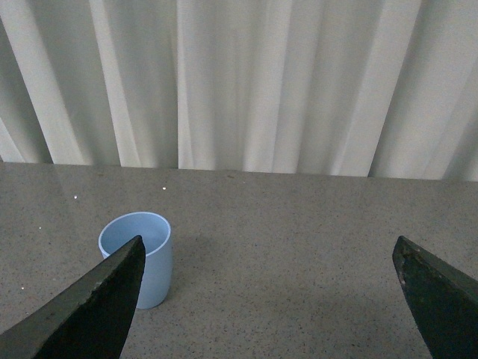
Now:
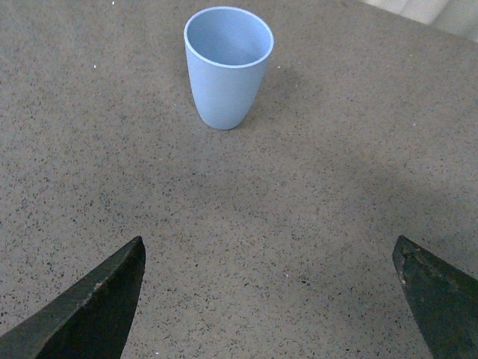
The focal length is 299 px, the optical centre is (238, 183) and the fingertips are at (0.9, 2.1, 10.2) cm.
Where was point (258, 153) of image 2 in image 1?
[187, 318]
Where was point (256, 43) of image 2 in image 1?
[160, 230]
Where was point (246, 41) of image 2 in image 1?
[153, 231]
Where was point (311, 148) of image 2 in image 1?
[233, 297]
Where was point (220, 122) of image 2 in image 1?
[147, 302]
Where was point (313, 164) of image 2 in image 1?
[238, 310]
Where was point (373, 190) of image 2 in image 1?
[296, 315]
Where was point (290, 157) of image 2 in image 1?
[217, 312]
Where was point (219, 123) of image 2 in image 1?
[147, 302]
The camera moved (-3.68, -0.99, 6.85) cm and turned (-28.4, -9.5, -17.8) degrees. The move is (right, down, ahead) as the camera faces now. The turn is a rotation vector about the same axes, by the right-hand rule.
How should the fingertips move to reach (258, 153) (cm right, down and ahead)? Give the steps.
Match in image 1: (187, 318)
Lens distortion: small
Without the rotation = (187, 318) rotated by (28.4, 9.5, 17.8) degrees = (226, 150)
Shift in x = 226 - 258 = -32 px
Pixels from centre = 226 - 238 = -12 px
Depth = (focal length · move right - pixels from centre · move ahead) / shift = (299 · (-3.68) - (-12) · 6.85) / (-32) = (-1100.32 - (-82.2)) / (-32) = -1018.12 / (-32) = 31.8 cm
Right of the camera = (x - centre x) · depth / focal length = (258 - 238) · 31.8 / 299 = 2.1 cm
Down from the camera = (y - centre y) · depth / focal length = (153 - 183) · 31.8 / 299 = -3.2 cm
Offset = (right, down, depth) - fingertips = (2.1, -3.2, 31.8) - (0.9, 2.1, 10.2) = (1.2, -5.3, 21.6) cm
Is that point where the fingertips would close? no
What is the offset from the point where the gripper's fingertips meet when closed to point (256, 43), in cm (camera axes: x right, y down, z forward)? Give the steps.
Match in image 1: (160, 230)
Lens distortion: small
Without the rotation = (160, 230) rotated by (28.4, 9.5, 17.8) degrees = (221, 60)
Shift in x = 221 - 256 = -35 px
Pixels from centre = 221 - 238 = -17 px
Depth = (focal length · move right - pixels from centre · move ahead) / shift = (299 · (-3.68) - (-17) · 6.85) / (-35) = (-1100.32 - (-116.45)) / (-35) = -983.87 / (-35) = 28.1 cm
Right of the camera = (x - centre x) · depth / focal length = (256 - 238) · 28.1 / 299 = 1.7 cm
Down from the camera = (y - centre y) · depth / focal length = (43 - 183) · 28.1 / 299 = -13.2 cm
Offset = (right, down, depth) - fingertips = (1.7, -13.2, 28.1) - (0.9, 2.1, 10.2) = (0.8, -15.3, 17.9) cm
Is that point where the fingertips would close? no
